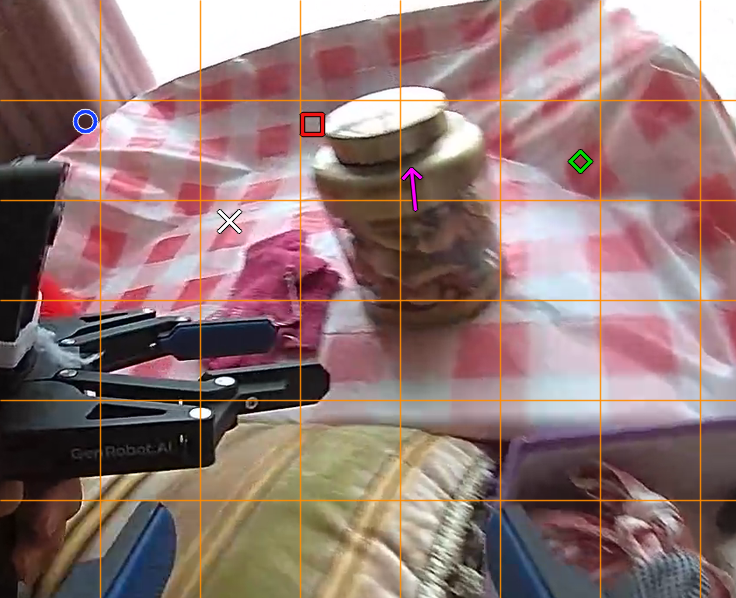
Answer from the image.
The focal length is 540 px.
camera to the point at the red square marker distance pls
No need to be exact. approx. 0.76 metres
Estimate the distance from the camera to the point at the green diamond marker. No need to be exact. approx. 0.48 metres
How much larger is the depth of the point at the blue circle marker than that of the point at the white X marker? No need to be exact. approx. 0.16 metres
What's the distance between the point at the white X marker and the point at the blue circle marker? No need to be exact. approx. 0.43 metres
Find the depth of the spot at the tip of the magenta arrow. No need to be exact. approx. 0.38 metres
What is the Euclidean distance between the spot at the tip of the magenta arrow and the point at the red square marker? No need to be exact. approx. 0.43 metres
